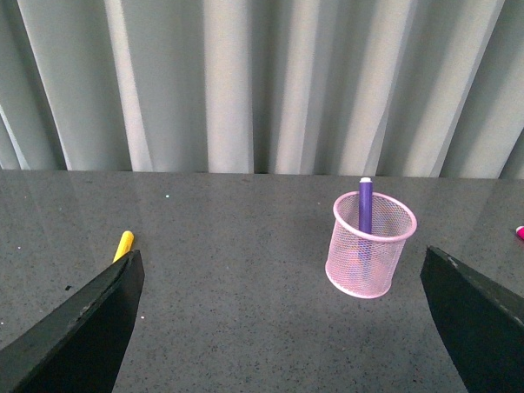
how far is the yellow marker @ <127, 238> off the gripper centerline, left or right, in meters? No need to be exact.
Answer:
Left 0.17 m.
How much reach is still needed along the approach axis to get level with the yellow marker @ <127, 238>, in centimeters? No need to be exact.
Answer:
30 cm.
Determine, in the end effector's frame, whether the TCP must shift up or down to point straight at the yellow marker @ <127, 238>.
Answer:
Down.
